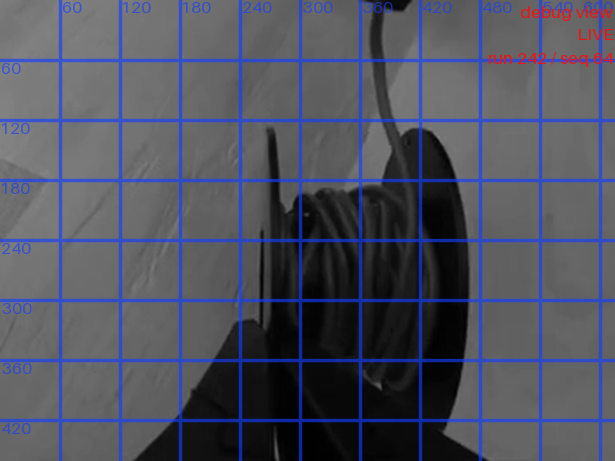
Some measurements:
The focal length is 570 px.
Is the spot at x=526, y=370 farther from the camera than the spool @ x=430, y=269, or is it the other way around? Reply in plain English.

Depth comparison of the spot at x=526, y=370 and the spool @ x=430, y=269: the farther is the spot at x=526, y=370.

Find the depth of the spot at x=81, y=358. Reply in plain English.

Along the camera's viewing axis, the spot at x=81, y=358 is 0.152 metres out.

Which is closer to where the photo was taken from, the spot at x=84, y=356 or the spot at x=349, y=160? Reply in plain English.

In the depth comparison of the spot at x=84, y=356 and the spot at x=349, y=160, the closer one is the spot at x=84, y=356.

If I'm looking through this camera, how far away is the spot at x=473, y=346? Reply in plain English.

In this image, the depth of the spot at x=473, y=346 is roughly 0.171 metres.

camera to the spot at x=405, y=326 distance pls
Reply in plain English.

The scene depth at the spot at x=405, y=326 is 0.116 metres.

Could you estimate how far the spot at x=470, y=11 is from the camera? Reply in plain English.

The camera's distance to the spot at x=470, y=11 comes out to 0.240 metres.

